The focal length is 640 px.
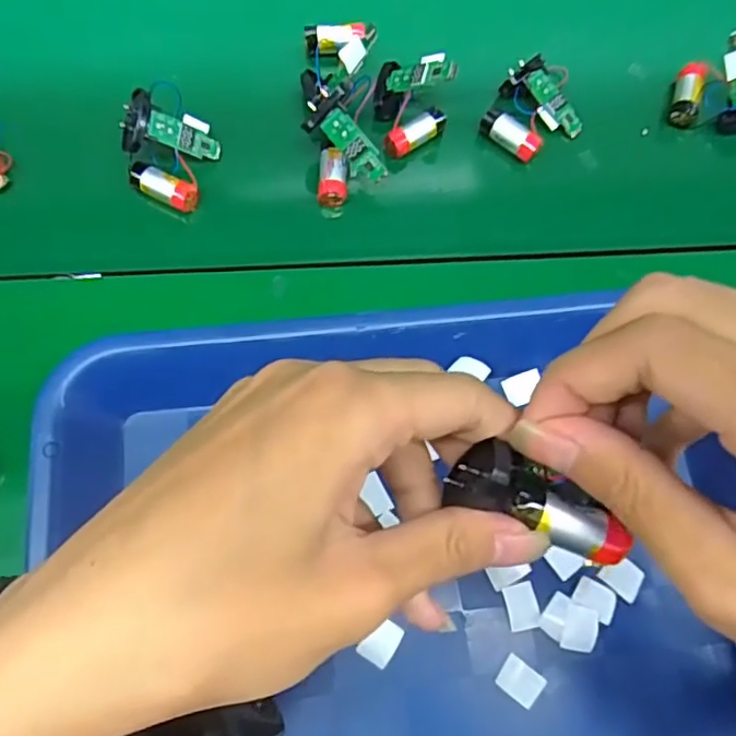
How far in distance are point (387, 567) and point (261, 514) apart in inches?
1.55

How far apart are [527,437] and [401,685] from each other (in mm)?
168

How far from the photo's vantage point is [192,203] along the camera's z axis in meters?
0.358

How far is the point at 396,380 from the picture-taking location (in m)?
0.157

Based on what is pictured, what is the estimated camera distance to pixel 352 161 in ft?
1.158

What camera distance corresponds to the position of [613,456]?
16.5cm

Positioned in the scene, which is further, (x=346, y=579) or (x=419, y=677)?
(x=419, y=677)

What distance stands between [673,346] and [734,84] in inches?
12.68

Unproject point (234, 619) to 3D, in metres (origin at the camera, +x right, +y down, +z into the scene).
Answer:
(-0.028, 0.053, 0.135)

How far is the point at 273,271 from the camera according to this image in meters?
0.351

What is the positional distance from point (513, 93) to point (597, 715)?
0.333 m

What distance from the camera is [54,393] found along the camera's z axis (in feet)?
0.955

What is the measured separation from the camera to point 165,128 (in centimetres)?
35.1

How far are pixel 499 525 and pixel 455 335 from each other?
145 mm

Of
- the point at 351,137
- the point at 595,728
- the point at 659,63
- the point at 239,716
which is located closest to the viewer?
the point at 239,716

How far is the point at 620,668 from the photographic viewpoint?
28.9cm

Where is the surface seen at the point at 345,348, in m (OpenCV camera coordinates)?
(-0.011, -0.009, 0.307)

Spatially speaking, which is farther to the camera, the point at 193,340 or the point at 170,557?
the point at 193,340

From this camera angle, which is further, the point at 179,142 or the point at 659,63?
the point at 659,63

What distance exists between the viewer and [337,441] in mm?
143

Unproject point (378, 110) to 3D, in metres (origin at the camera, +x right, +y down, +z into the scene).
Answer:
(0.006, -0.152, 0.380)

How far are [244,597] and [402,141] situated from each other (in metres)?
0.297

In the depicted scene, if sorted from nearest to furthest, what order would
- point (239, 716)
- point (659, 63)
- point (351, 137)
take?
1. point (239, 716)
2. point (351, 137)
3. point (659, 63)
